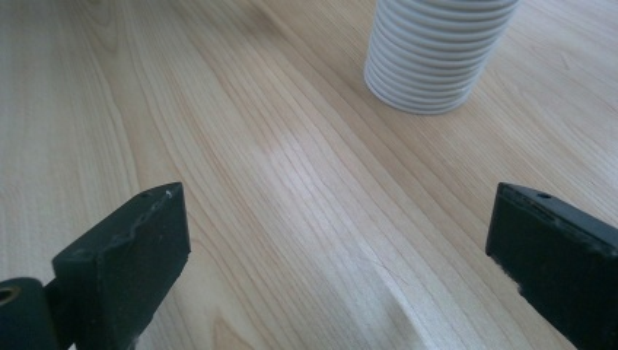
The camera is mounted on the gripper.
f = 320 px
depth gap the spot at pixel [317, 76] vs the spot at pixel [599, 228]: 156 millimetres
depth gap the spot at pixel [540, 29] vs the spot at pixel [354, 113]: 57 millimetres
range the spot at pixel [540, 29] to the spot at pixel [257, 200]: 271 millimetres
